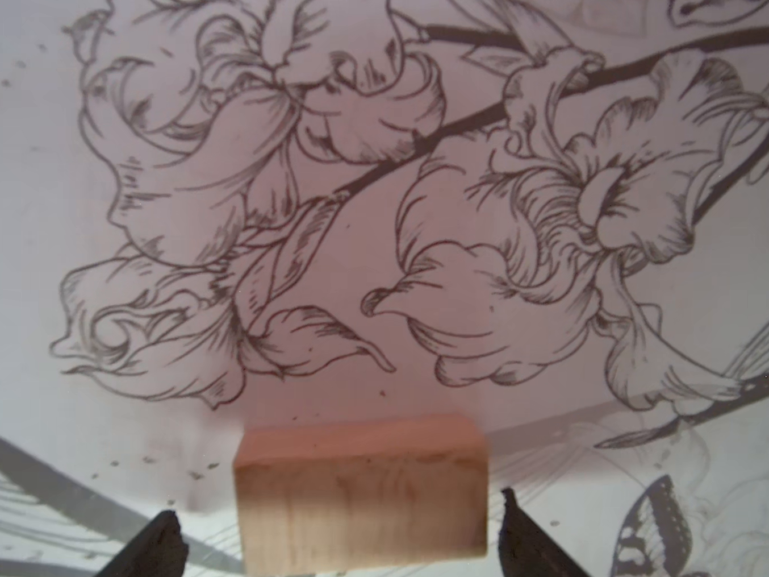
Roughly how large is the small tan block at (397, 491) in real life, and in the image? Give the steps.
Actual span ≈ 5.9 cm
Edge pixels: (237, 505), (487, 484)
Span in pixels = √((487 − 237)² + (505 − 484)²) = 251 px
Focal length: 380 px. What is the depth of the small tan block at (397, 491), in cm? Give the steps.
Depth = focal length × actual span / span in pixels = 380 × 5.9 / 251 = 8.9 cm
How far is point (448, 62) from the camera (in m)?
0.088
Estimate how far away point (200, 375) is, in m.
0.098
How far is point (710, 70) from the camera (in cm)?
9.1
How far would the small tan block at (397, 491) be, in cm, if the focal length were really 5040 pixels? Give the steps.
Depth = focal length × actual span / span in pixels = 5040 × 5.9 / 251 = 118.5 cm
